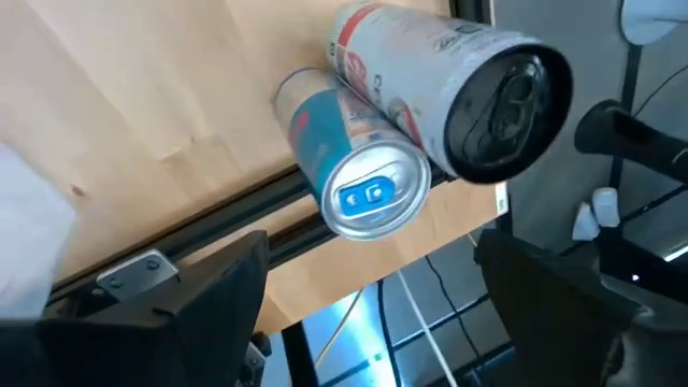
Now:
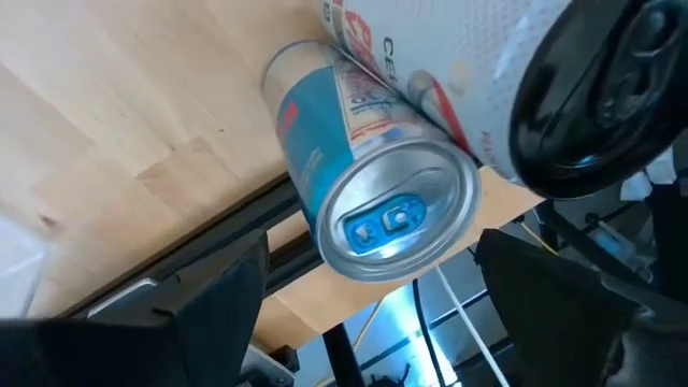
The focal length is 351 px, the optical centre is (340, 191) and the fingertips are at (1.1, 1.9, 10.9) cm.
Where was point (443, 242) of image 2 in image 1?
[404, 217]
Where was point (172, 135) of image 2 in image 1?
[195, 130]
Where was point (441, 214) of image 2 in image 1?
[404, 195]
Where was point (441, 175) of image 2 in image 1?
[405, 167]
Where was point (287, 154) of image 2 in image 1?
[295, 151]
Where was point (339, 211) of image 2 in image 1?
[336, 183]
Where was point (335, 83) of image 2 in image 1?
[338, 101]
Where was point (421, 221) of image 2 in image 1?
[391, 198]
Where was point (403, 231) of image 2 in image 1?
[379, 204]
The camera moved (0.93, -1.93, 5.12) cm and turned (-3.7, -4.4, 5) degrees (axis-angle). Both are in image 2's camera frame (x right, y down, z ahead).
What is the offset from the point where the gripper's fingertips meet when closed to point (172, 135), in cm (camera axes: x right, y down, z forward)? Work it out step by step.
Match in image 1: (195, 130)
Lens distortion: small
Without the rotation = (195, 130) rotated by (3.7, 4.4, -5) degrees = (218, 120)
Disparity in x = 218 - 172 = 46 px
Pixels from centre = 218 - 340 = -122 px
Depth = (focal length × move right - pixels from centre × move ahead) / disparity = (351 × 0.93 - (-122) × 5.12) / 46 = (326.43 - (-624.64)) / 46 = 951.07 / 46 = 20.7 cm
Right of the camera = (x - centre x) × depth / focal length = (172 - 340) × 20.7 / 351 = -9.9 cm
Down from the camera = (y - centre y) × depth / focal length = (135 - 191) × 20.7 / 351 = -3.3 cm
Offset = (right, down, depth) - fingertips = (-9.9, -3.3, 20.7) - (1.1, 1.9, 10.9) = (-11.0, -5.2, 9.8) cm
Between the fingers? no
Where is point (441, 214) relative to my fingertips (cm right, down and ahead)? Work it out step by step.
Match in image 1: (404, 195)
Lens distortion: small
Without the rotation = (404, 195) rotated by (3.7, 4.4, -5) degrees = (432, 165)
Disparity in y = 165 - 214 = -49 px
Pixels from centre = 165 - 191 = -26 px
Depth = (focal length × move down - pixels from centre × move ahead) / disparity = (351 × (-1.93) - (-26) × 5.12) / (-49) = (-677.43 - (-133.12)) / (-49) = -544.31 / (-49) = 11.1 cm
Right of the camera = (x - centre x) × depth / focal length = (441 - 340) × 11.1 / 351 = 3.2 cm
Down from the camera = (y - centre y) × depth / focal length = (214 - 191) × 11.1 / 351 = 0.7 cm
Offset = (right, down, depth) - fingertips = (3.2, 0.7, 11.1) - (1.1, 1.9, 10.9) = (2.1, -1.2, 0.2) cm
Between the fingers? maybe
